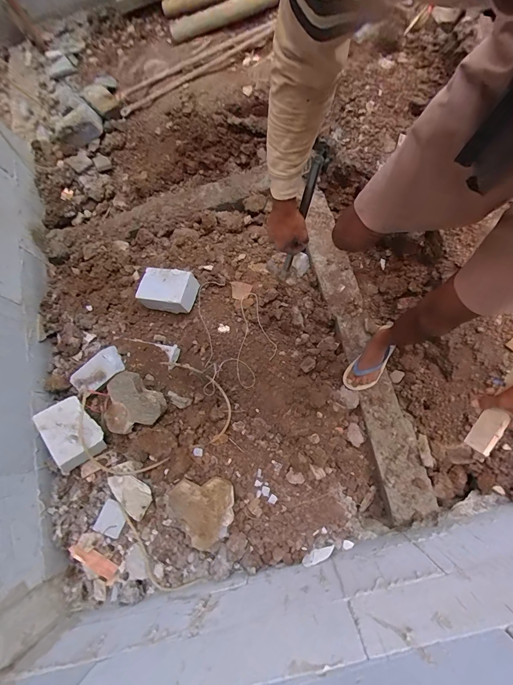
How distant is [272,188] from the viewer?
614 millimetres

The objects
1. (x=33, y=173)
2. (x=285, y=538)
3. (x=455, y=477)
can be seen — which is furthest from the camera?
(x=33, y=173)

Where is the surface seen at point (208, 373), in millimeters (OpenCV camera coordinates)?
(-170, 108, 1149)

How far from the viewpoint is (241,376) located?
1.229m

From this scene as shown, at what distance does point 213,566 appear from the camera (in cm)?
101.1

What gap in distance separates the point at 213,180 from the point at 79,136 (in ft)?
2.168

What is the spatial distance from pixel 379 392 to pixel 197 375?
0.651m

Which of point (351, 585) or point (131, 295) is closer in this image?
point (351, 585)

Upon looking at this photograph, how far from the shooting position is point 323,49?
39.2 cm

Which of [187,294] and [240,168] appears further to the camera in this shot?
[240,168]

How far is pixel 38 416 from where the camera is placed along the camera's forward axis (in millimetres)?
1059

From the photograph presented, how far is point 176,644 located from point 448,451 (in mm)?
953

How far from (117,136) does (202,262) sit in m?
0.773

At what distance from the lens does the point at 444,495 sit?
1.053 metres

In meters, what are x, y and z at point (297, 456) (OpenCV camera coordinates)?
(0.136, 0.378, 1.078)

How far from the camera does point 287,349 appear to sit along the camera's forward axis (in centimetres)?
124.4

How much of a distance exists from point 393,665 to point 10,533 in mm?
1001

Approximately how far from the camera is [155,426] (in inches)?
42.22

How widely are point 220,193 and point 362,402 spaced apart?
3.504 feet

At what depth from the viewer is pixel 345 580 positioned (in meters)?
0.811

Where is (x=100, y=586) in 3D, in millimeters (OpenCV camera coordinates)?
(-471, 734, 977)

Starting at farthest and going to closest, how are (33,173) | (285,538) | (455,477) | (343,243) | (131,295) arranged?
(33,173), (131,295), (455,477), (285,538), (343,243)
